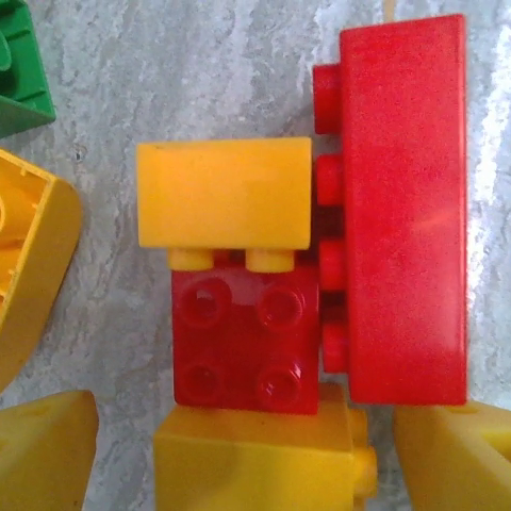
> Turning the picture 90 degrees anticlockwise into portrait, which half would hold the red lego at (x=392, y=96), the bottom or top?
Top
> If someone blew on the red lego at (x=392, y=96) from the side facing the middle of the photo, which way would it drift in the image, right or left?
Right
